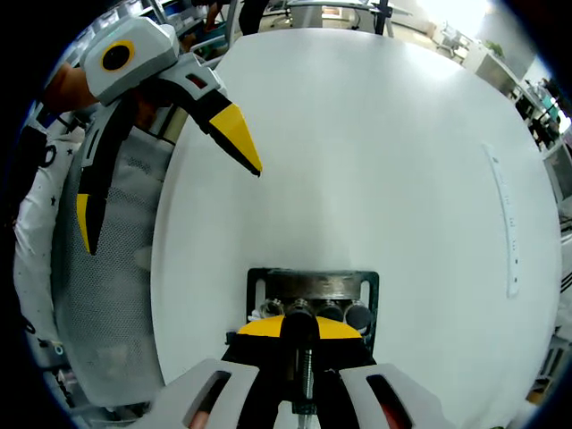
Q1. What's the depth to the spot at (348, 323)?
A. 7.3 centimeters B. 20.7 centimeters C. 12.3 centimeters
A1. C. 12.3 centimeters

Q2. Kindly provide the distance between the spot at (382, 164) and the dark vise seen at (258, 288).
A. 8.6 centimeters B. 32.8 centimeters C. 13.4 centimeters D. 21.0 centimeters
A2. D. 21.0 centimeters

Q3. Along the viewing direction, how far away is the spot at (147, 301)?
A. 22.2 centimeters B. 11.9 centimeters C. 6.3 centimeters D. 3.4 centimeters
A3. A. 22.2 centimeters

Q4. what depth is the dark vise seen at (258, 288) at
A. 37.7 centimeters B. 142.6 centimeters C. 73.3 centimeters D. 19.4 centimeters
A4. D. 19.4 centimeters

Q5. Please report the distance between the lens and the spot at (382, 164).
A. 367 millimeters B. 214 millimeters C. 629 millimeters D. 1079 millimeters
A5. B. 214 millimeters

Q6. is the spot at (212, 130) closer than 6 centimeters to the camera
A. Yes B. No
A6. B. No

